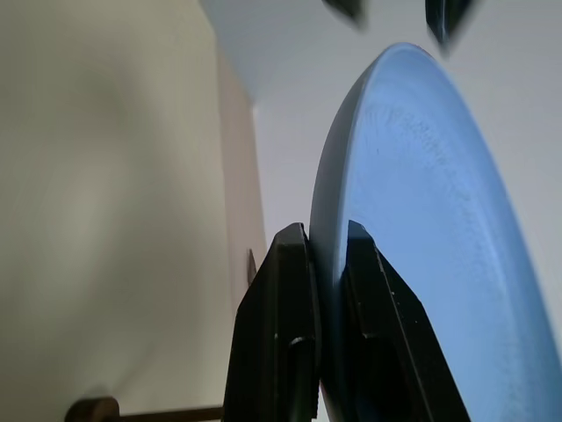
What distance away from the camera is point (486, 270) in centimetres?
20.0

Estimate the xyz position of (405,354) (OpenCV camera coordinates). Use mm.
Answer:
(22, 24, 58)

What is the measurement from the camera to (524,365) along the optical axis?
182mm

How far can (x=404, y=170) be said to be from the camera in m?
0.161

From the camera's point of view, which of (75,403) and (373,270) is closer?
(373,270)

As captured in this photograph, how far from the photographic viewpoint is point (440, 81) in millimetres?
170

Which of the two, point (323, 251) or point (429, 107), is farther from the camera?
point (429, 107)

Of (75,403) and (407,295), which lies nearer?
(407,295)

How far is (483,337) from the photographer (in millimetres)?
182

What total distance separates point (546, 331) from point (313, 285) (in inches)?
7.51

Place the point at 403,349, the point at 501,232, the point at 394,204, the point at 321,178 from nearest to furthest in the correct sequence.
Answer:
the point at 403,349 → the point at 321,178 → the point at 394,204 → the point at 501,232

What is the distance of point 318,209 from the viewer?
82 mm

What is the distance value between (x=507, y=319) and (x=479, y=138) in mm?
105

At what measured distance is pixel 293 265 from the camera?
69mm

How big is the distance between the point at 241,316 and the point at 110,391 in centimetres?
23.2

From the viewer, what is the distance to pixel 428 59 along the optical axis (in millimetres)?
157

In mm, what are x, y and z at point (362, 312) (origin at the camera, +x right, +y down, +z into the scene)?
(15, 18, 62)

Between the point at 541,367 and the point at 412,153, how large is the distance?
13.3 centimetres

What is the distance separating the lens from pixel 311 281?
6.7 centimetres

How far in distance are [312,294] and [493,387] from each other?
163 millimetres

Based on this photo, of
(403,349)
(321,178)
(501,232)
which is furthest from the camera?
(501,232)

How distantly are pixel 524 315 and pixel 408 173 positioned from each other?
11.5 centimetres

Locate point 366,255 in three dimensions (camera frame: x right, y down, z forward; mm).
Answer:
(19, 9, 72)
